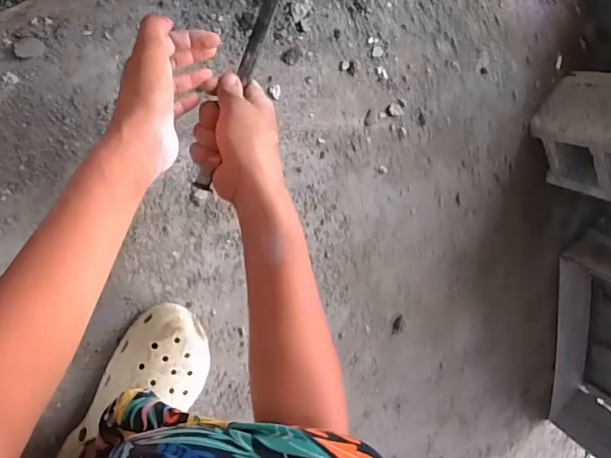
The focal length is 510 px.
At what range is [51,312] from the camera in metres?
0.28

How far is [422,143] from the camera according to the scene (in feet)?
2.31

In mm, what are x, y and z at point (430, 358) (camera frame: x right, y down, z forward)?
(209, 192, 783)

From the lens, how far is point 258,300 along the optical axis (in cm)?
41.2

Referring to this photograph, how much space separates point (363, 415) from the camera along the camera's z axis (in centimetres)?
73.1

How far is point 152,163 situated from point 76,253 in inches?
3.19

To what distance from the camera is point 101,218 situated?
0.31 m

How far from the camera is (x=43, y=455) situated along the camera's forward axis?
18.87 inches

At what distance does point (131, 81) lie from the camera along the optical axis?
1.056 feet

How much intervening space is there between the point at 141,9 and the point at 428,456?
0.81m

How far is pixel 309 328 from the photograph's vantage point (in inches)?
15.96

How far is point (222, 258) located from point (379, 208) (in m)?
0.23

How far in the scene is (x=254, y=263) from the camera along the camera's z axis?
41.6cm

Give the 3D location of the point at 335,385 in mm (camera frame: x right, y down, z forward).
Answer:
(29, 126, 413)

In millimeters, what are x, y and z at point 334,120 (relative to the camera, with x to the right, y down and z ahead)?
(42, -133, 627)
